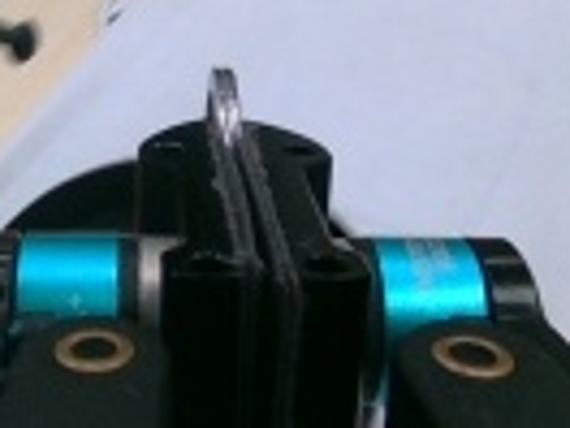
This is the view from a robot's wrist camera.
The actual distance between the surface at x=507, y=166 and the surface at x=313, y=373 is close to 35.7 centimeters.
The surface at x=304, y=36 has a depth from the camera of 47.5 centimeters.
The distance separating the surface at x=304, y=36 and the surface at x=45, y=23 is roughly 14.2 centimeters.
